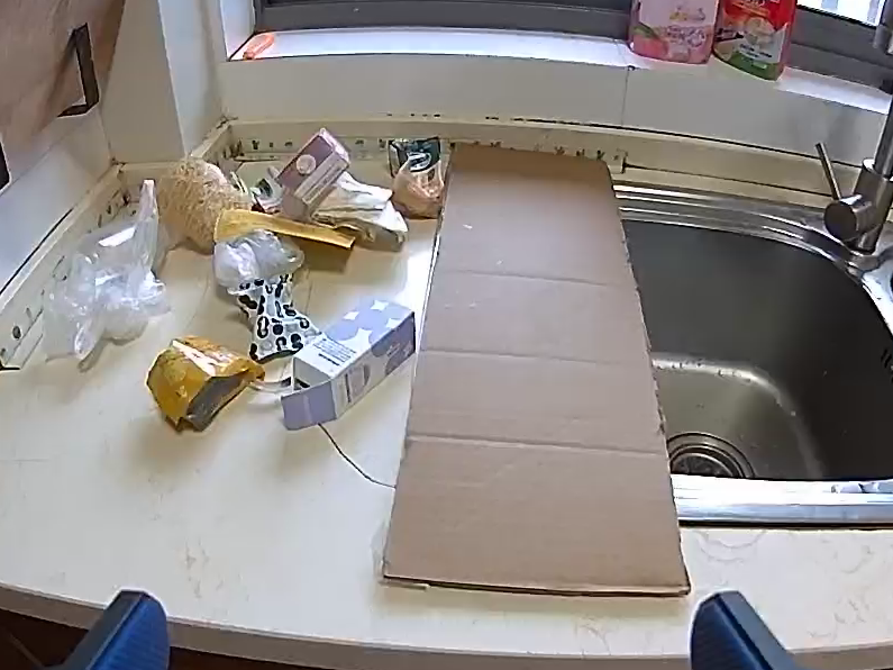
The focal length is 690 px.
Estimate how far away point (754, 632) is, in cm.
10.1
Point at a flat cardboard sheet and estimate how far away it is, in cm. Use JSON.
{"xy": [535, 372], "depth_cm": 44.8}
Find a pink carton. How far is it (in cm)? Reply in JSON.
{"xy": [313, 166], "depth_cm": 51.7}
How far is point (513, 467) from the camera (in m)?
0.395
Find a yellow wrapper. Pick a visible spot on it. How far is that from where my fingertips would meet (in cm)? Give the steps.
Where the fingertips would meet: pixel (434, 593), depth ≈ 12.9 cm
Yellow wrapper: pixel (201, 380), depth ≈ 40.4 cm
Forward = object depth - fingertip depth = 40.4 - 12.9 = 27.5 cm
Right of the fingertips ≈ -13.9 cm
Down from the fingertips ≈ -5.0 cm
Straight-line distance = √(forward² + right² + down²) = √(27.5² + (-13.9)² + (-5.0)²) = 31.2 cm
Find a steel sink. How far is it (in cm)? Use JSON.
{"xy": [776, 349], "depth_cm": 68.1}
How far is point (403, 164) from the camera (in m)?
0.581
